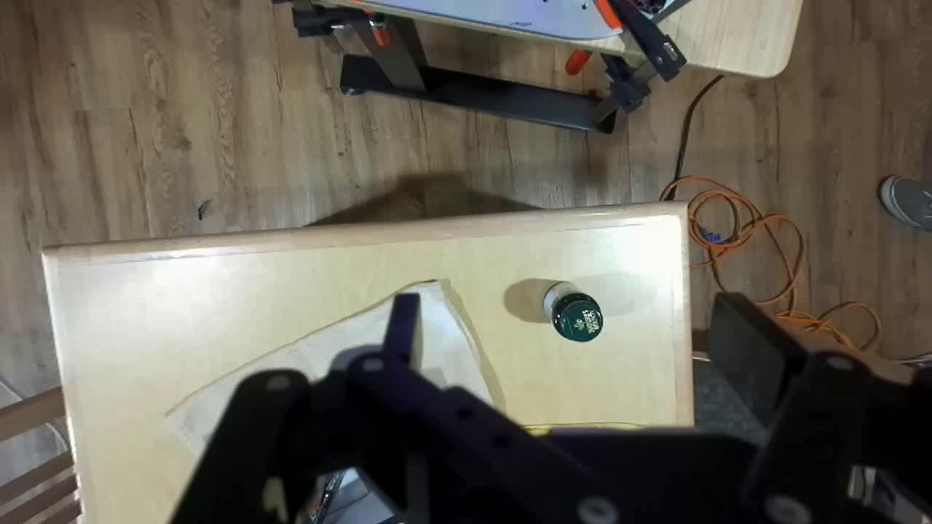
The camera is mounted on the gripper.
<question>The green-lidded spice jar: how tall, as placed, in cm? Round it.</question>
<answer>8</answer>
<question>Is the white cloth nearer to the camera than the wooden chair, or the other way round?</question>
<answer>white cloth</answer>
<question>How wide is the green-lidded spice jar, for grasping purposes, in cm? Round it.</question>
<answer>5</answer>
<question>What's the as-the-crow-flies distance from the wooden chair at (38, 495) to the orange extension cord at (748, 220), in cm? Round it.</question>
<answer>158</answer>
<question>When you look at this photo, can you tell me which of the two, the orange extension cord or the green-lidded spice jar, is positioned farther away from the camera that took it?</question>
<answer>orange extension cord</answer>
